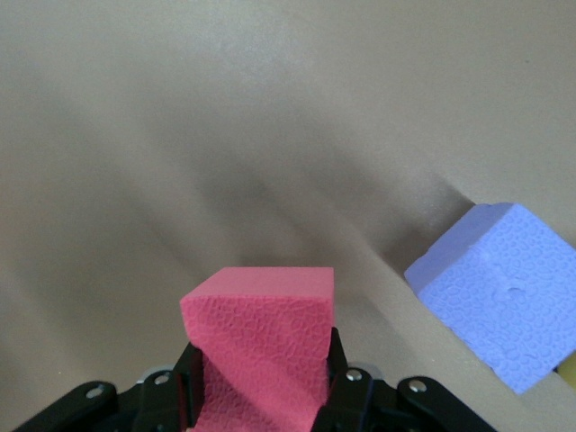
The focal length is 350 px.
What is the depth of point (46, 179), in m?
0.277
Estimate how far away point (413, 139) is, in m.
0.209
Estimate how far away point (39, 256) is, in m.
0.280
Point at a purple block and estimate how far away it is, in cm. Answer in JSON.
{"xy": [497, 278], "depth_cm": 14.6}
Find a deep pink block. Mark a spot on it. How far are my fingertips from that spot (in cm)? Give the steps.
Where the fingertips would meet: at (267, 344), depth ≈ 16.4 cm
Deep pink block: at (261, 321), depth ≈ 13.1 cm
Forward = object depth - fingertip depth = 13.1 - 16.4 = -3.3 cm
Right of the fingertips ≈ 0.0 cm
Down from the fingertips ≈ -2.1 cm
Distance = sqrt(forward^2 + right^2 + down^2) = sqrt((-3.3)^2 + 0.0^2 + (-2.1)^2) = 3.9 cm
